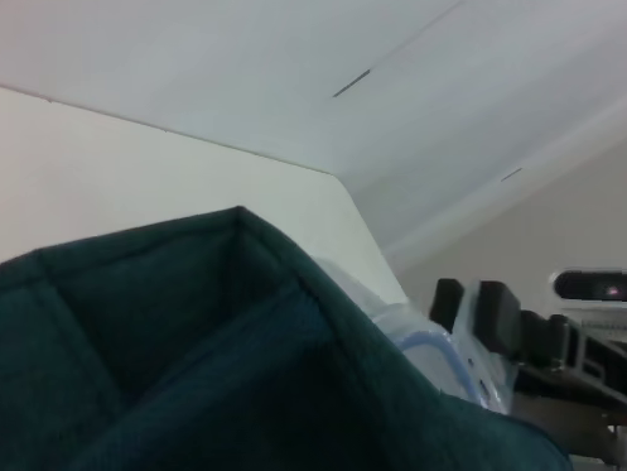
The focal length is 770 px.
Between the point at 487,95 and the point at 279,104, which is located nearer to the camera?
the point at 279,104

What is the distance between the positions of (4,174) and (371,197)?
2.342 feet

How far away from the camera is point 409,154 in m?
1.007

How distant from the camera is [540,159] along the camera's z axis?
1.380 metres

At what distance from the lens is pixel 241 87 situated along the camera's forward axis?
2.065 ft

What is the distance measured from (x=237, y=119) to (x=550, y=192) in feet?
3.508

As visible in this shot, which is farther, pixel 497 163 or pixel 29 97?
pixel 497 163

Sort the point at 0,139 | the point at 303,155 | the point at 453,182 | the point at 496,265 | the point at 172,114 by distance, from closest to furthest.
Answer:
the point at 0,139 → the point at 172,114 → the point at 303,155 → the point at 453,182 → the point at 496,265

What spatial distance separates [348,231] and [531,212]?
0.828 metres

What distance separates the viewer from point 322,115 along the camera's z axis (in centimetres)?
76.0

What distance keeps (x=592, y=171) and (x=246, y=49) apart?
1.169m

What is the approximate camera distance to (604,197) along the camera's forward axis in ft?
5.159

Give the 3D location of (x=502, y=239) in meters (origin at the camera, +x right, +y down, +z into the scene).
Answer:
(0.393, 0.008, 1.617)

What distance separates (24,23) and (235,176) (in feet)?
0.953

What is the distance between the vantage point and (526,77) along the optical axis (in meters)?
0.944

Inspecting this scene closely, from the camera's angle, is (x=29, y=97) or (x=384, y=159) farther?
(x=384, y=159)

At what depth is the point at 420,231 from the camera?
4.805ft

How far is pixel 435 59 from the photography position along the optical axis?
763 millimetres

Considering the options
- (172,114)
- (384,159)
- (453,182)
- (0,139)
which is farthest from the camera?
(453,182)

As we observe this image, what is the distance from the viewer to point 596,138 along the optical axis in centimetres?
142.6

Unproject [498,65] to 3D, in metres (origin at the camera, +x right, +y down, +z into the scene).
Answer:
(0.205, -0.189, 0.859)

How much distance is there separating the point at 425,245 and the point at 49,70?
3.945ft

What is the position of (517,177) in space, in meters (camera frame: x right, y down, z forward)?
(0.371, -0.106, 1.414)
